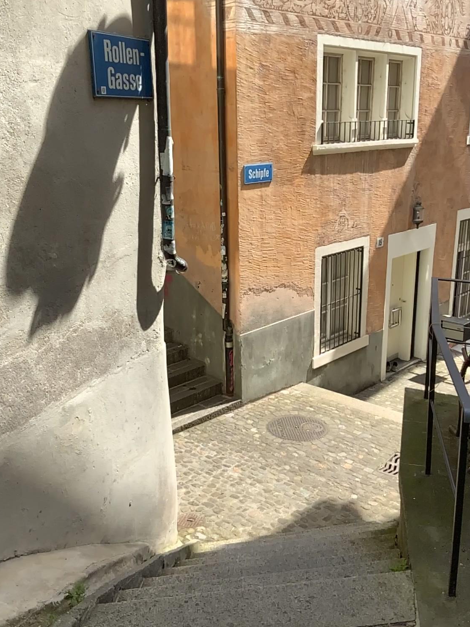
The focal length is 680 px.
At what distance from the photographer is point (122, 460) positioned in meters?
3.98

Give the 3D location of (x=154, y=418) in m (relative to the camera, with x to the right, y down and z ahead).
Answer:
(-0.51, 0.67, 4.29)

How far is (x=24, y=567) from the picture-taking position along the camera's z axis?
3.17 metres

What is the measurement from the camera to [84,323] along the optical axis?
139 inches

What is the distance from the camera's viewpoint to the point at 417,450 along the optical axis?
165 inches

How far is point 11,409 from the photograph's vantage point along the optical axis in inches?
122

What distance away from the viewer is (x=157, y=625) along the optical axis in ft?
8.99

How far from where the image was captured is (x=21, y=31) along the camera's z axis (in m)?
2.86

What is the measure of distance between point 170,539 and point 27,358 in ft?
6.19

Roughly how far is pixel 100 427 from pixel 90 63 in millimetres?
1896

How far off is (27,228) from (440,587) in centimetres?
243

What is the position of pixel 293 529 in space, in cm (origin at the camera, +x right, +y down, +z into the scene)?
(39, 144, 446)

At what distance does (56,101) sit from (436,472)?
294cm

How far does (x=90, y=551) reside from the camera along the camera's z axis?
139 inches

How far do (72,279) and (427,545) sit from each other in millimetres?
2190

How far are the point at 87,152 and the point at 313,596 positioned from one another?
2.33 m

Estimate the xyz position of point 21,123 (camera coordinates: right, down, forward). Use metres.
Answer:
(-0.91, -0.81, 2.91)

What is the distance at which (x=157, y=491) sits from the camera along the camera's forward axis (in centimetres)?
434
